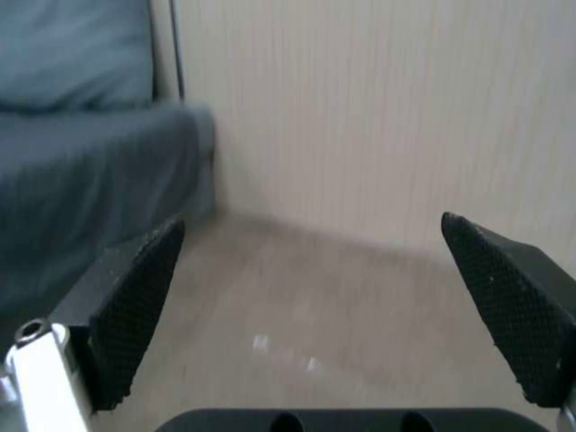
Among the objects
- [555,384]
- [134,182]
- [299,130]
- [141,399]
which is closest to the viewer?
[555,384]

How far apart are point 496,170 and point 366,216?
0.329 m

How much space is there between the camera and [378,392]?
0.466m

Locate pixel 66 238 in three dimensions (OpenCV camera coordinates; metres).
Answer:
(-0.416, 0.029, 0.542)

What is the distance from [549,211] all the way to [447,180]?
0.219 m

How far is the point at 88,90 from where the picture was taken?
0.786m

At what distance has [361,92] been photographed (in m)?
0.752

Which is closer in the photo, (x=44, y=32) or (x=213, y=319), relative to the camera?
(x=213, y=319)

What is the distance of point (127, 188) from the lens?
2.115 ft

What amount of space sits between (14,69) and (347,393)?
993 mm

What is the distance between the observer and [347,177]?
85.4 cm

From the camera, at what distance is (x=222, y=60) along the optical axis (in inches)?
34.73

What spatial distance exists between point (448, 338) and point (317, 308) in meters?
0.246

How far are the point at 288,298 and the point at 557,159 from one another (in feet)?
2.046

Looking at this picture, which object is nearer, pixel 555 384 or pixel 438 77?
pixel 555 384

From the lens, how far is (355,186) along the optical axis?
33.64 inches

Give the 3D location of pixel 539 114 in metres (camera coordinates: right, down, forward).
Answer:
(0.528, -0.163, 0.617)

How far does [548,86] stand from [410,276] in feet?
1.317

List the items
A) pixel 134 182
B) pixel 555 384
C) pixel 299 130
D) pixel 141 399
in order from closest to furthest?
1. pixel 555 384
2. pixel 141 399
3. pixel 134 182
4. pixel 299 130

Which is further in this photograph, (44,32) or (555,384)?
(44,32)

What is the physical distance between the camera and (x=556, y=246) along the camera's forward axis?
69.6 cm

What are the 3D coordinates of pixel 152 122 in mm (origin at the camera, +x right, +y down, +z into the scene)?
(-329, -172, 703)

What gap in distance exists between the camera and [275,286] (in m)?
0.657
